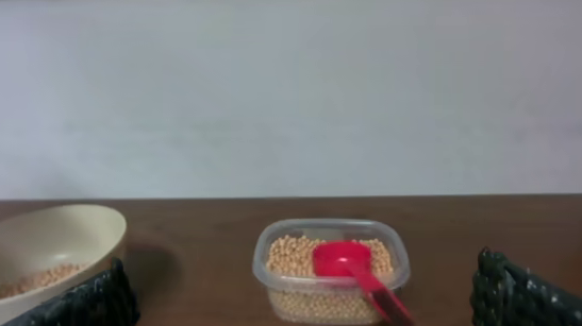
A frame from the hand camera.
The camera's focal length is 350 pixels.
Tell me if the surface at x=396, y=86 is farther away than the tub @ x=322, y=307.

yes

What distance separates the bowl @ x=33, y=251 from the tub @ x=322, y=307?

about 13.1 in

Give me the depth of the bowl @ x=33, y=251.

about 15.4 in

Find which of the surface at x=511, y=241 and the surface at x=497, y=146 lies farther from the camera.

the surface at x=497, y=146

hey which is further back, the surface at x=162, y=175 or the surface at x=518, y=307

the surface at x=162, y=175

How much distance separates the camera from the surface at x=497, y=83?

about 22.8 in

what depth is the surface at x=366, y=63 at

about 22.5 in

